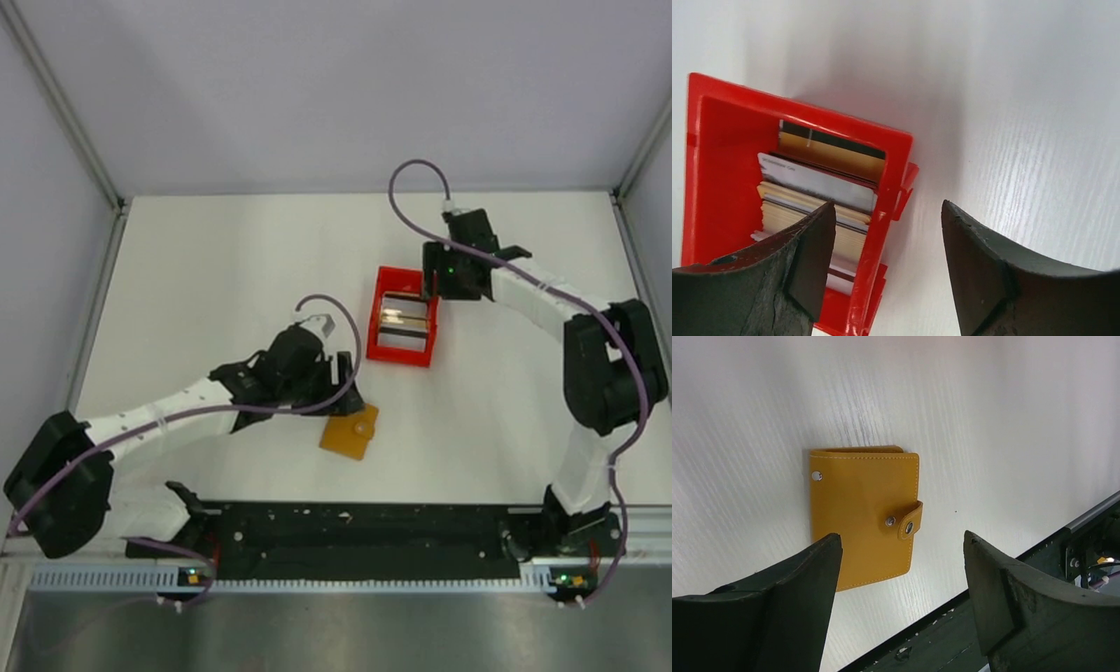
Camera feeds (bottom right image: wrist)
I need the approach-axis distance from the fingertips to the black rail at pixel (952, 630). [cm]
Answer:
0.6 centimeters
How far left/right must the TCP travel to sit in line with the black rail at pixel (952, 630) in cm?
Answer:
5.7 centimeters to the right
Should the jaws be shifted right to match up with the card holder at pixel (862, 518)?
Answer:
No
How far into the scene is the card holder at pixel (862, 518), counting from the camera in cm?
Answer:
19.8 centimeters
